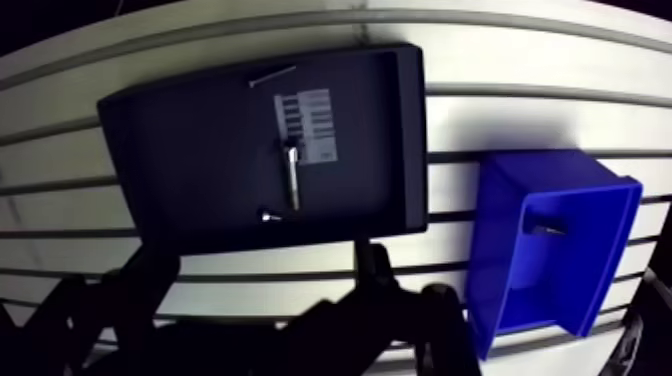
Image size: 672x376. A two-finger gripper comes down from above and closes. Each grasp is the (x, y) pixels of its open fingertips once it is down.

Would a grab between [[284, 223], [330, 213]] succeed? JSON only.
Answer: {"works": false, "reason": "misses"}

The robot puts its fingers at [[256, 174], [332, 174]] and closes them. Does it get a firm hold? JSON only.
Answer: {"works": true}

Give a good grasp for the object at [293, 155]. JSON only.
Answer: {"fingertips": [[272, 179], [317, 172]]}

